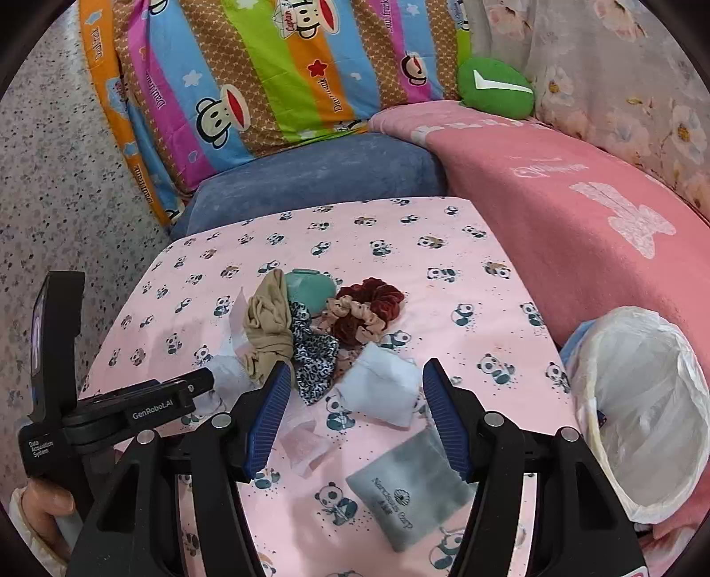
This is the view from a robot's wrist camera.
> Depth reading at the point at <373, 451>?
7.8 inches
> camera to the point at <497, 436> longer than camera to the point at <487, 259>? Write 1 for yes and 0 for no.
0
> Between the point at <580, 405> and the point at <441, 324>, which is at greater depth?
the point at <441, 324>
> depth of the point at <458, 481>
6.6 inches
